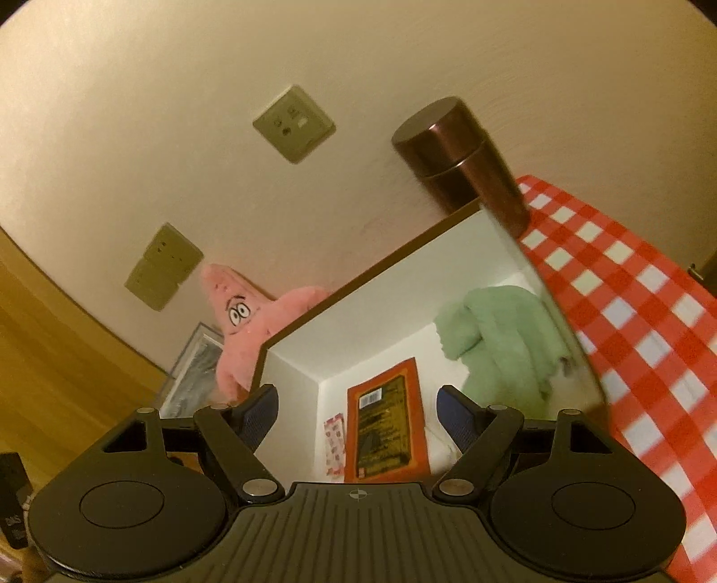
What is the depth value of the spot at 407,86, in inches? Approximately 15.6 in.
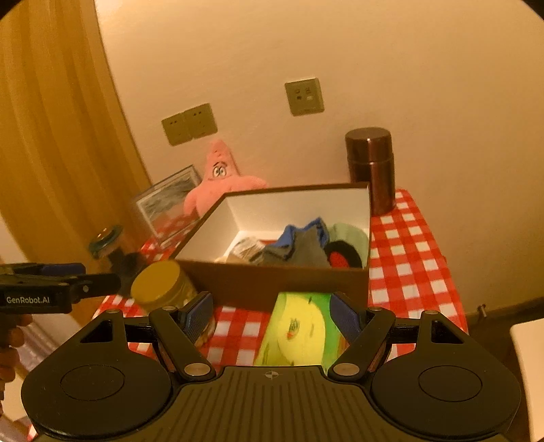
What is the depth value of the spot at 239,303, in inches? Approximately 17.4 in.
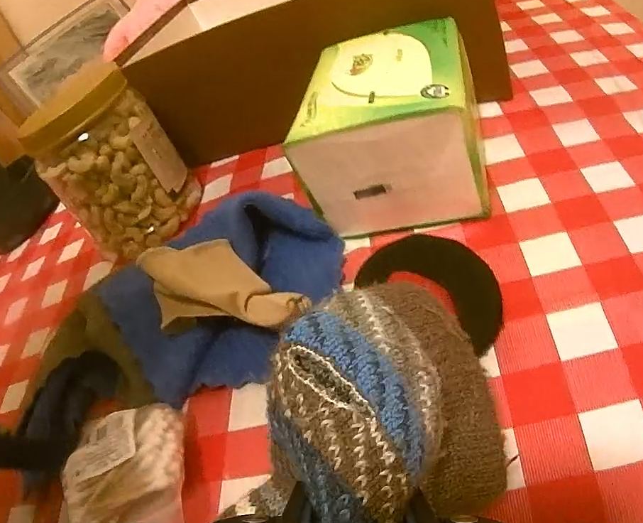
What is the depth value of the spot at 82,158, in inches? Approximately 14.0 in.
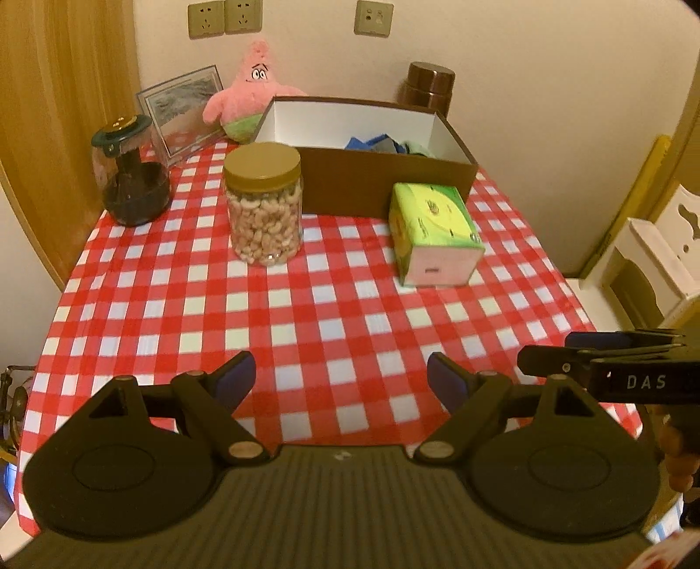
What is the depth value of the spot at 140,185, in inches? Approximately 16.3 in.
